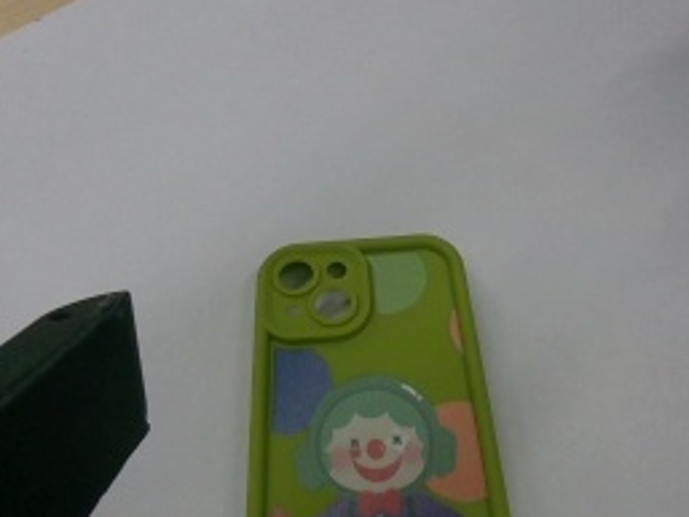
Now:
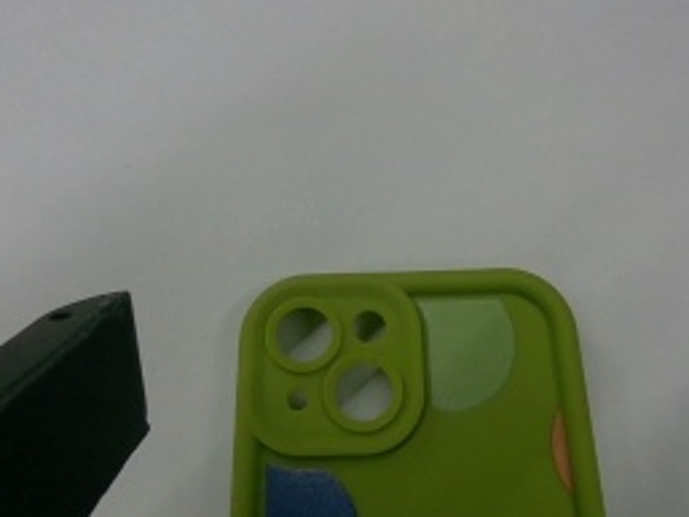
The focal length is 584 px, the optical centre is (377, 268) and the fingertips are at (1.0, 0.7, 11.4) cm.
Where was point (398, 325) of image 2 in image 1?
[354, 268]
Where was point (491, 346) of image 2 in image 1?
[412, 279]
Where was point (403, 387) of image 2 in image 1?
[357, 300]
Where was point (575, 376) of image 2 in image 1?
[463, 291]
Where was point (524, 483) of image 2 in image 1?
[434, 350]
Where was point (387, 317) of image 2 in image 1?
[347, 265]
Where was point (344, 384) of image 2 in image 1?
[321, 302]
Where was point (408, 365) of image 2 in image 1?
[361, 289]
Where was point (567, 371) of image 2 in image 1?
[458, 288]
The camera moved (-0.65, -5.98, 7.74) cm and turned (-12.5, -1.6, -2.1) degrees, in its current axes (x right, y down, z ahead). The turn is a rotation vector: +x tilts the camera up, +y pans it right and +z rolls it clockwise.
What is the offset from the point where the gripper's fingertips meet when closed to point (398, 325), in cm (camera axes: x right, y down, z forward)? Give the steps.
In image 1: (354, 268)
Lens distortion: small
Without the rotation = (354, 268) rotated by (12.5, 1.6, 2.1) degrees = (372, 138)
Disparity in y = 138 - 325 = -187 px
Pixels from centre = 138 - 268 = -130 px
Depth = (focal length * move down - pixels from centre * move ahead) / disparity = (584 * (-5.98) - (-130) * 7.74) / (-187) = (-3492.32 - (-1006.2)) / (-187) = -2486.12 / (-187) = 13.3 cm
Right of the camera = (x - centre x) * depth / focal length = (398 - 377) * 13.3 / 584 = 0.5 cm
Down from the camera = (y - centre y) * depth / focal length = (325 - 268) * 13.3 / 584 = 1.3 cm
From the fingertips = (right, down, depth) - fingertips = (0.5, 1.3, 13.3) - (1.0, 0.7, 11.4) = (-0.5, 0.6, 1.9) cm
Would closing now pinch that exact spot? no
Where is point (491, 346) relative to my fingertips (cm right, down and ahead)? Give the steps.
In image 1: (412, 279)
Lens distortion: small
Without the rotation = (412, 279) rotated by (12.5, 1.6, 2.1) degrees = (431, 152)
Disparity in y = 152 - 346 = -194 px
Pixels from centre = 152 - 268 = -116 px
Depth = (focal length * move down - pixels from centre * move ahead) / disparity = (584 * (-5.98) - (-116) * 7.74) / (-194) = (-3492.32 - (-897.84)) / (-194) = -2594.48 / (-194) = 13.4 cm
Right of the camera = (x - centre x) * depth / focal length = (491 - 377) * 13.4 / 584 = 2.6 cm
Down from the camera = (y - centre y) * depth / focal length = (346 - 268) * 13.4 / 584 = 1.8 cm
From the fingertips = (right, down, depth) - fingertips = (2.6, 1.8, 13.4) - (1.0, 0.7, 11.4) = (1.6, 1.1, 2.0) cm
Would closing now pinch that exact spot? no
